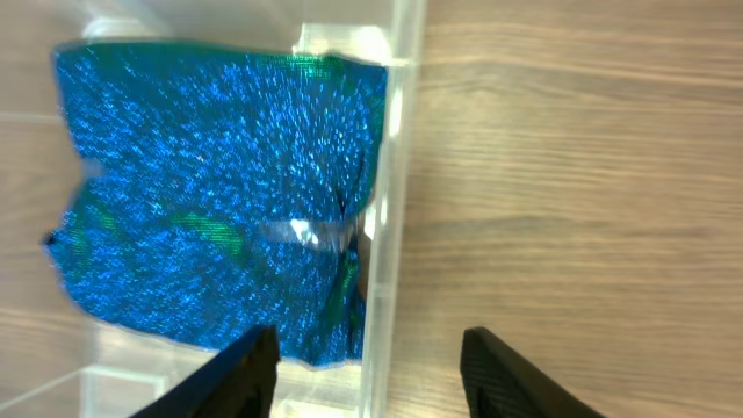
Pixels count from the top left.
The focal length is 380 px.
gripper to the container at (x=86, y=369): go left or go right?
Left.
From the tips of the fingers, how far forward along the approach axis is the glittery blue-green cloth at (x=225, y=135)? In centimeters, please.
15.0 cm.
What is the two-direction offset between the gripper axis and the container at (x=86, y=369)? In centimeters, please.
24.6 cm to the left / 19.2 cm down.
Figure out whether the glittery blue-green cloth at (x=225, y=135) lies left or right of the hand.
Left.
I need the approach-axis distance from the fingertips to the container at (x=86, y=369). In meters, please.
0.163 m.
